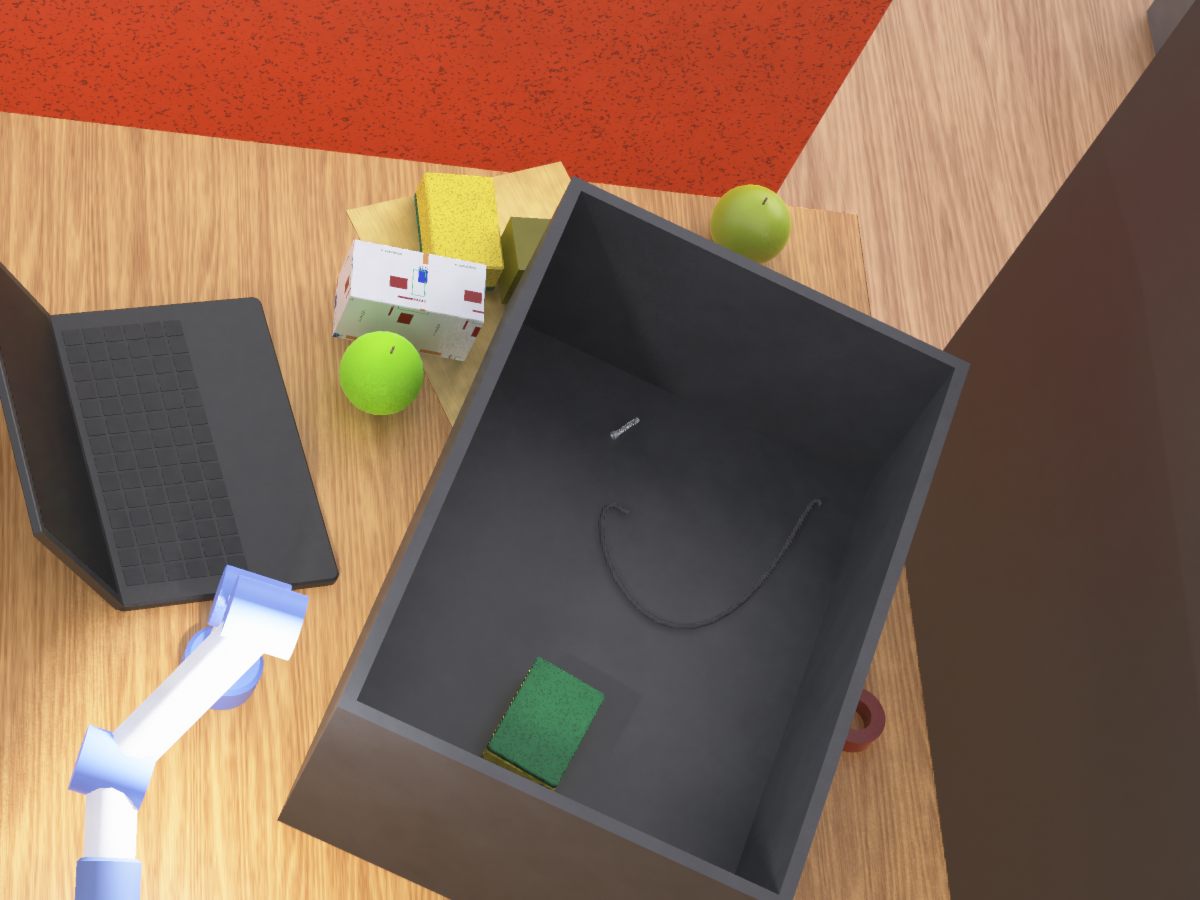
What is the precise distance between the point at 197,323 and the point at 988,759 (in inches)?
37.64

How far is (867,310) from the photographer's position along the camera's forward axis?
10.896 feet

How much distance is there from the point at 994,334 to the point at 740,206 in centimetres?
39.9

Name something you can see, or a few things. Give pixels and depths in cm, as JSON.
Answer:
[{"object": "laptop", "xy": [158, 447], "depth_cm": 297.9}, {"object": "box", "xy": [410, 298], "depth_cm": 307.2}]

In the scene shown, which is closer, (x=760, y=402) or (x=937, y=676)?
(x=760, y=402)

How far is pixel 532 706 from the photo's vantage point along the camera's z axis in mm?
2927

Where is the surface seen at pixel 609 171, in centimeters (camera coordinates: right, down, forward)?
(1.0, -30.0, 359.3)

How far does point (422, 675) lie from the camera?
2.951 metres

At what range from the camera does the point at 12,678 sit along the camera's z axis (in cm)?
283.4

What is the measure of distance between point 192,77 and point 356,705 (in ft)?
3.151

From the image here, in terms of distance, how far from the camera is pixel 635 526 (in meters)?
3.100

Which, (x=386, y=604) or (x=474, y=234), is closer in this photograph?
(x=386, y=604)

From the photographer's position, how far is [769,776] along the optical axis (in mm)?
3000

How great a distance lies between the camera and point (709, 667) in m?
3.046

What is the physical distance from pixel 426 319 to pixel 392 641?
316 mm

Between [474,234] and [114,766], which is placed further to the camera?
[474,234]

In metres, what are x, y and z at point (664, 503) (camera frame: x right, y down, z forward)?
(0.060, 0.050, 3.123)

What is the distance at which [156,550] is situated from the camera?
2925 millimetres
